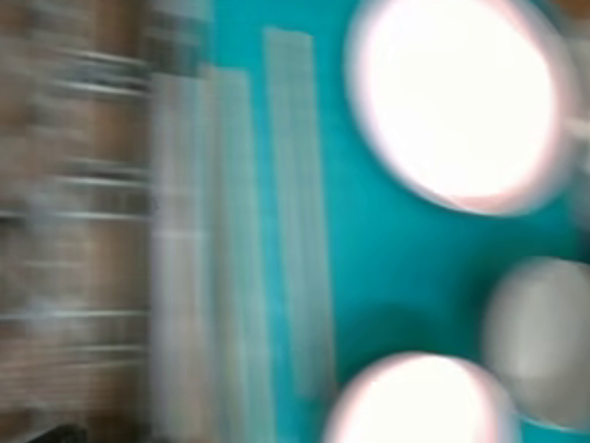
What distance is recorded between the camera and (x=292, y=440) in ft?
1.312

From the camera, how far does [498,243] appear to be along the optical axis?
1.561ft

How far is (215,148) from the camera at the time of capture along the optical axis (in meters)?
0.409

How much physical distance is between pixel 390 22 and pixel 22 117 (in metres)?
0.241

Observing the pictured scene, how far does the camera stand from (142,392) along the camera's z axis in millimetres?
363

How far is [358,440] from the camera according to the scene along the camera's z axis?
0.381 metres

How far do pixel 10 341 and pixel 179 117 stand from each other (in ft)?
0.479

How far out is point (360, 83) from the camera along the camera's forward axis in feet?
1.432

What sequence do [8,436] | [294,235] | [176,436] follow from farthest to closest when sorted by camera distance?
[294,235] > [8,436] > [176,436]

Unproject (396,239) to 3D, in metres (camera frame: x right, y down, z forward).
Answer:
(0.072, 0.013, 0.445)

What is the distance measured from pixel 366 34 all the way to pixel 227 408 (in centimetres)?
26.0

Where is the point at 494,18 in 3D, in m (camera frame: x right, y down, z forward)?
(0.160, -0.163, 0.498)

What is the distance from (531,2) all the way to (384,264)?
0.883 ft

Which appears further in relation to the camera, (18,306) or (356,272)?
(356,272)

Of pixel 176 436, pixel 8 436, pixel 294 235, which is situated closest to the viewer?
pixel 176 436

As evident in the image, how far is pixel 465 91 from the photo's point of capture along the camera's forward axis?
1.579 ft

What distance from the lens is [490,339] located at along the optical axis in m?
0.462

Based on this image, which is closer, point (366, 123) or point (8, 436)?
point (8, 436)

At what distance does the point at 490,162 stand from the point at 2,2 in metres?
0.331

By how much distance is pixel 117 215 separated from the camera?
37.3 centimetres

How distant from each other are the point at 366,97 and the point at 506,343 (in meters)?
0.210

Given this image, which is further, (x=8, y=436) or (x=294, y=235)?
(x=294, y=235)

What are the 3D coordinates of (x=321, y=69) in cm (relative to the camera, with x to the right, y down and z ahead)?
(2.0, -10.3, 44.3)
